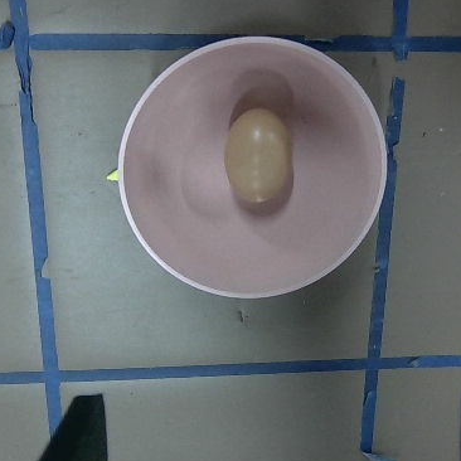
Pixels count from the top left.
Operator: The distance from the gripper fingertips to the egg is what? I need it in cm. Number only.
Robot: 21.3
